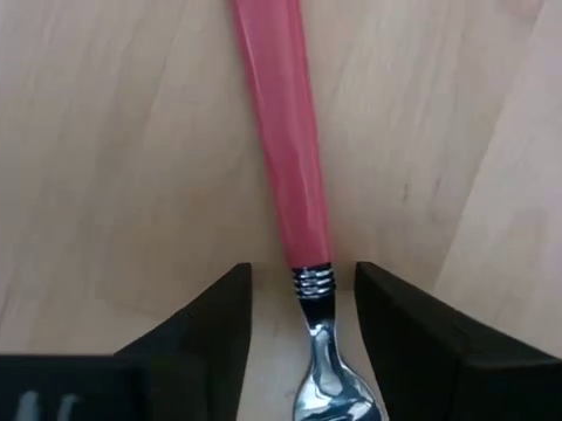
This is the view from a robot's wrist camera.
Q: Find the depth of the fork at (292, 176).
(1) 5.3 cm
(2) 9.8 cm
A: 2
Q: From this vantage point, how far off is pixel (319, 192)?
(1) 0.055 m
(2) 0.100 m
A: 2
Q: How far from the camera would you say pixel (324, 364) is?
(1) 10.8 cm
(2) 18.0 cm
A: 1
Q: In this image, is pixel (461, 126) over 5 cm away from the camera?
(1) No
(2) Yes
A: 2
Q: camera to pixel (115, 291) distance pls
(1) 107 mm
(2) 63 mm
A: 1
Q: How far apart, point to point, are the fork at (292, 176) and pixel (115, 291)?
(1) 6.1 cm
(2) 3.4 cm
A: 1
